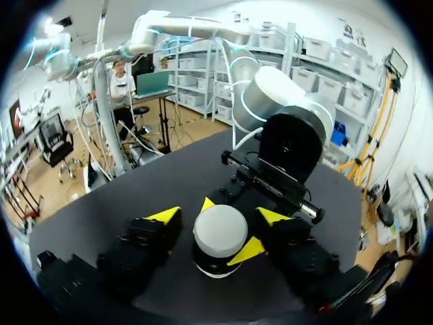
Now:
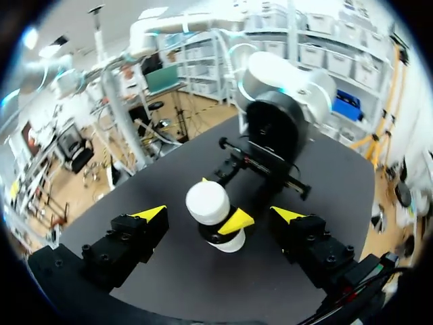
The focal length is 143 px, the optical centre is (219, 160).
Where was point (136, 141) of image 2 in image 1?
[117, 143]
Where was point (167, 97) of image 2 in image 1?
[153, 103]
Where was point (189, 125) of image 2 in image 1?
[171, 135]
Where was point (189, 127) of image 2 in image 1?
[171, 138]
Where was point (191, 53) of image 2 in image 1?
[184, 62]
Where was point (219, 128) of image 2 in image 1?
[208, 142]
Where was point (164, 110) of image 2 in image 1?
[148, 116]
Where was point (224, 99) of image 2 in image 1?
[209, 114]
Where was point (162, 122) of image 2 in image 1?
[144, 129]
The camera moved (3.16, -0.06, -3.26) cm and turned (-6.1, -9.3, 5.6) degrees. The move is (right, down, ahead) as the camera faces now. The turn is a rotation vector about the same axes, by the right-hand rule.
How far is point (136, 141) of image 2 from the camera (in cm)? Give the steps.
Match in image 1: (117, 143)
Lens distortion: too large to triangulate
Estimated depth ≈ 117.2 cm
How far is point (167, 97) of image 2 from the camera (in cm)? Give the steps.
Match in image 1: (153, 103)
Lens distortion: too large to triangulate
Estimated depth ≈ 313.7 cm
